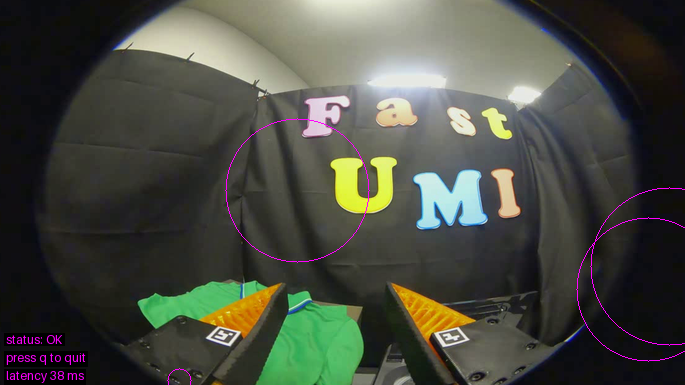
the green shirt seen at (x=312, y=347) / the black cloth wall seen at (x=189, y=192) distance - 32.2 in
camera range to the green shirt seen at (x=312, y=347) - 7.9 in
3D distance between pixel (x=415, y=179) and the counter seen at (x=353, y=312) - 31.3 in
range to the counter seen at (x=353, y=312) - 13.3 in
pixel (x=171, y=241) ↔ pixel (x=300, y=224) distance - 25.4 in
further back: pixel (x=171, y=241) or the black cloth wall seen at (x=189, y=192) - The black cloth wall seen at (x=189, y=192)
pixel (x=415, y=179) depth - 37.9 in
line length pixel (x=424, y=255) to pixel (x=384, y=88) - 46.9 in
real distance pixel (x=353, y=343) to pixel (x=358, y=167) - 36.5 in
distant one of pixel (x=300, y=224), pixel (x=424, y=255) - Pixel (x=300, y=224)
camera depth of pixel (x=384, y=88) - 46.2 in
